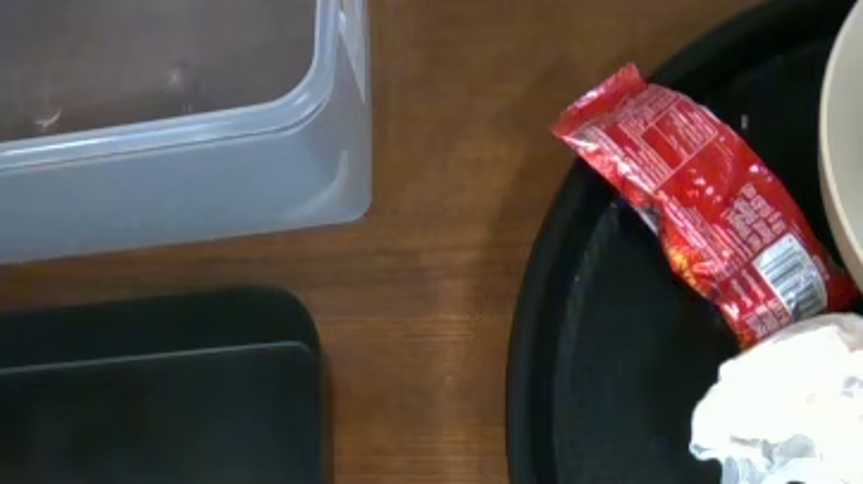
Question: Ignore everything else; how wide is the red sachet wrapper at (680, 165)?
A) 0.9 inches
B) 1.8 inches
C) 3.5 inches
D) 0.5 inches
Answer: B

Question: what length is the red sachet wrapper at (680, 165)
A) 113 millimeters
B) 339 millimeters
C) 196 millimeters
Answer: A

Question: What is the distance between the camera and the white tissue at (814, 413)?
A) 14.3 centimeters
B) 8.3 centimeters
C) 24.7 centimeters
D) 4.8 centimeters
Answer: C

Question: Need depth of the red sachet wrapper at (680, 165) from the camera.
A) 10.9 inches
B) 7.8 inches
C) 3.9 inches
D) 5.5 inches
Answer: A

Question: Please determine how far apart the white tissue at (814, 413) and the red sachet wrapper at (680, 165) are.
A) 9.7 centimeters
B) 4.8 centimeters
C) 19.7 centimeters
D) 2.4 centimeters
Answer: A

